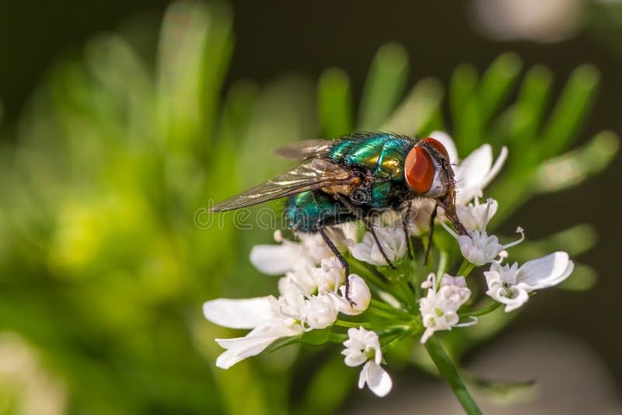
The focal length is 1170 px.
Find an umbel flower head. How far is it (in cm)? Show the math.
Location: (381, 291)
Edges: (216, 340), (564, 253)
Span in the image = sqrt((564 - 216)**2 + (340 - 253)**2) = 359 px
True span ~ 1.4 cm
Distance from the camera = focal length * true span / span in the image = 1170 * 1.4 / 359 = 4.6 cm
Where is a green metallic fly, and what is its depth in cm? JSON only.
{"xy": [357, 184], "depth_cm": 4.7}
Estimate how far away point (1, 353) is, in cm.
6.5
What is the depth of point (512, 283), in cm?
4.3
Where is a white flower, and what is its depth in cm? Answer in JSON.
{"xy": [268, 319], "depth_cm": 4.6}
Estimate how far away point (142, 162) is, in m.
0.065
